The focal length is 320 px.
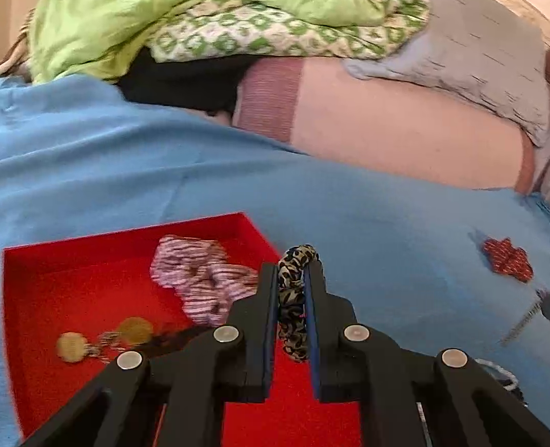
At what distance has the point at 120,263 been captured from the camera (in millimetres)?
258

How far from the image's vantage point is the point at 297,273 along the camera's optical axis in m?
0.120

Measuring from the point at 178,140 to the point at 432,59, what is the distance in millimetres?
513

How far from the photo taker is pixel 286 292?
0.117 meters

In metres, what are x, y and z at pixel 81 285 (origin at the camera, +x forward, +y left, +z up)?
(0.226, 0.162, -0.056)

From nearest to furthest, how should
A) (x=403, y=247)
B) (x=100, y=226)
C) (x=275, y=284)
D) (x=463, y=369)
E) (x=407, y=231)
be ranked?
(x=463, y=369) → (x=275, y=284) → (x=100, y=226) → (x=403, y=247) → (x=407, y=231)

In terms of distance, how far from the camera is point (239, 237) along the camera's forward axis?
32.8 cm

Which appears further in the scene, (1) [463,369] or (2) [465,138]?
(2) [465,138]

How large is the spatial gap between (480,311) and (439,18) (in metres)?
0.597

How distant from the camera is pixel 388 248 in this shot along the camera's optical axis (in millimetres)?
388

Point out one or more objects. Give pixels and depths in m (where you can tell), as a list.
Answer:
- plaid scrunchie [202, 284]: 0.235 m
- leopard-print bracelet [293, 299]
- red tray [38, 309]: 0.191 m

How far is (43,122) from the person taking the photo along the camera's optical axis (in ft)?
1.175

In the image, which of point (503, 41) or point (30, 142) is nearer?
point (30, 142)

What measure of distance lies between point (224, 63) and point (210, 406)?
1.916 ft

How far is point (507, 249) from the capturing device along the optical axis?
398 millimetres

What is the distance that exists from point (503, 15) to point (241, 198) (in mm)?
869

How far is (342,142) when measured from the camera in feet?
1.923

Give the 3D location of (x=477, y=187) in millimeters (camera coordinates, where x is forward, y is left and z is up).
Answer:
(665, -504, 78)
